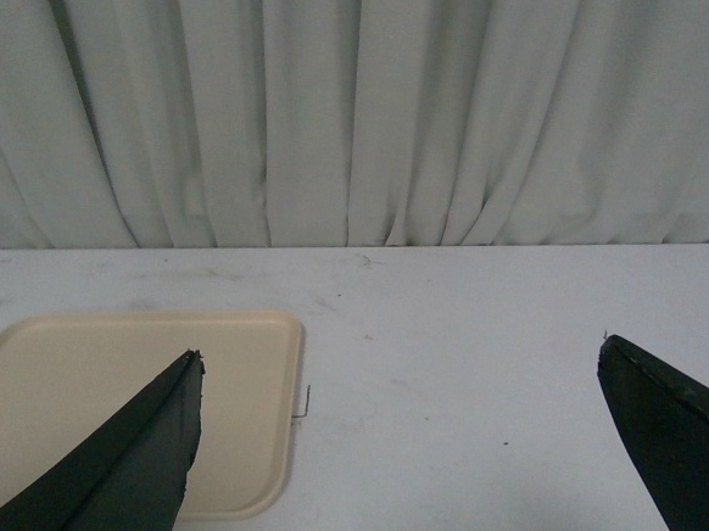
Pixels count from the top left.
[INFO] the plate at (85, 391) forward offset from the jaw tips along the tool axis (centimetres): 22.9
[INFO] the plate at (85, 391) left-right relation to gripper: left
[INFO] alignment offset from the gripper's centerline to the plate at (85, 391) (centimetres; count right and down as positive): -23.7, 25.8
